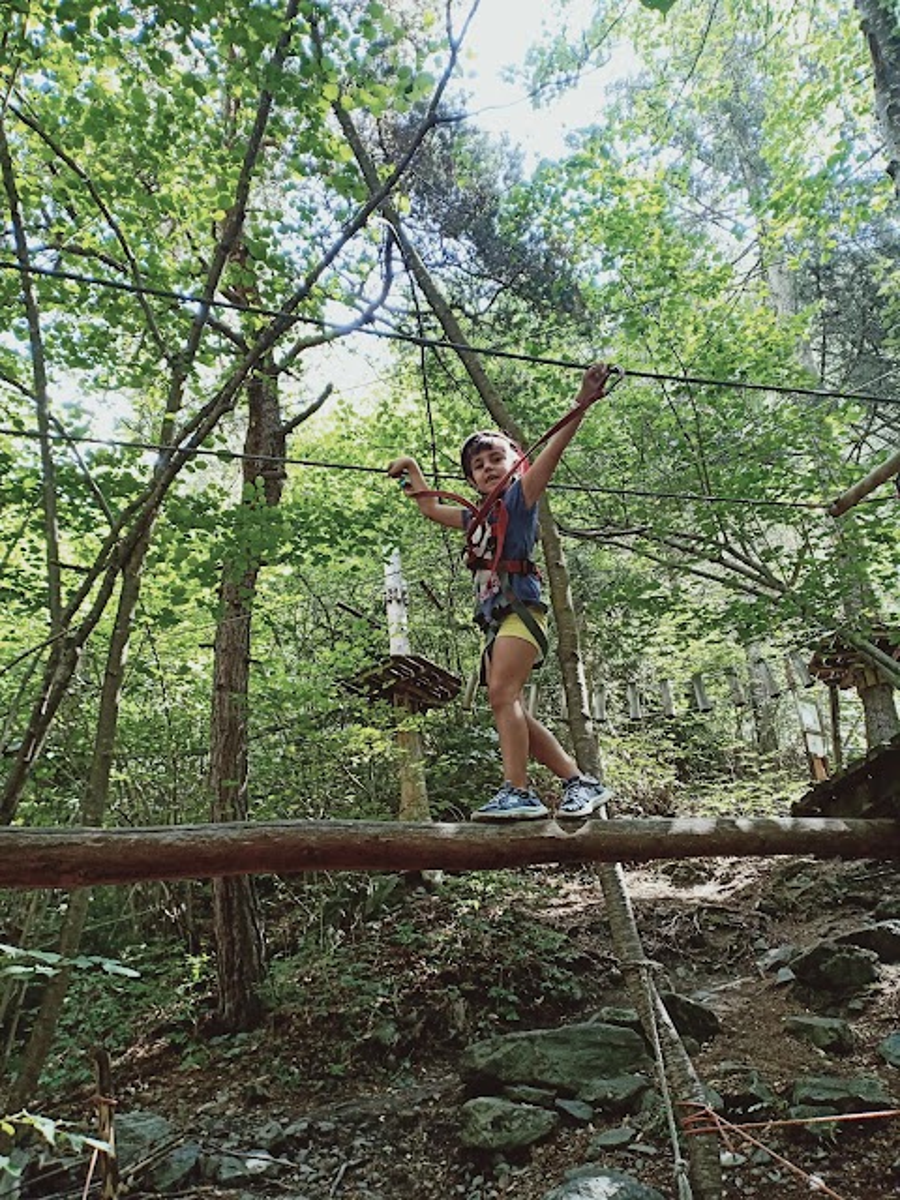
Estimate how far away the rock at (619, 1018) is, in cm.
547.7
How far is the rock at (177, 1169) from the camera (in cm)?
423.4
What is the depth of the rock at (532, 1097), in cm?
465.6
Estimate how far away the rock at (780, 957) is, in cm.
628.1
